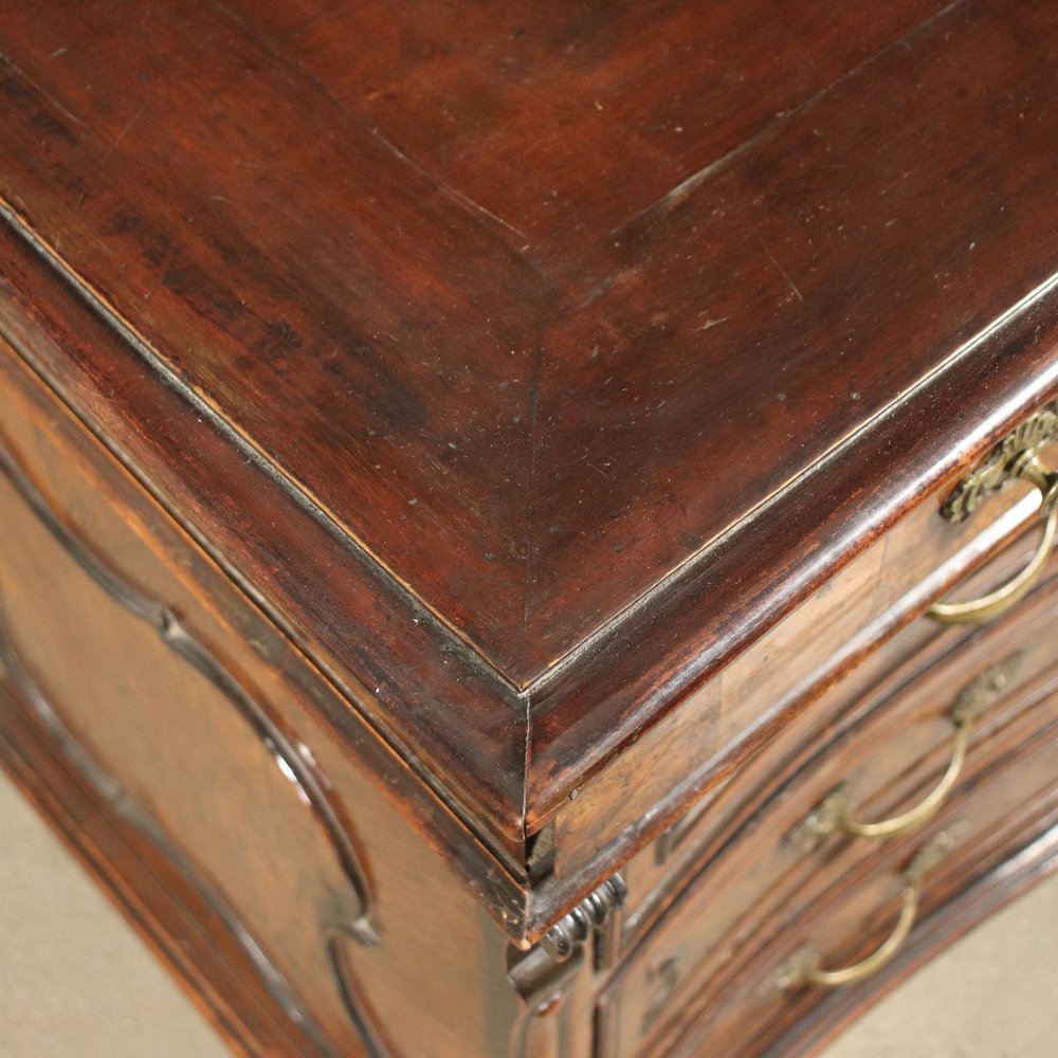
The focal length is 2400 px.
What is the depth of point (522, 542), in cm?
65.3
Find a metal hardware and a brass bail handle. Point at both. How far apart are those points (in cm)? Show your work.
Metal hardware: at (936, 797), depth ≈ 85.4 cm
Brass bail handle: at (892, 943), depth ≈ 93.4 cm
Offset across the image ≈ 6.6 cm
Depth offset = 93.4 - 85.4 = 8.0 cm
Total distance = √(offset across the image² + depth offset²) = √(6.6² + 8.0²) = 10.4 cm
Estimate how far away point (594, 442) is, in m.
0.667
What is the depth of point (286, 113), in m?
0.734
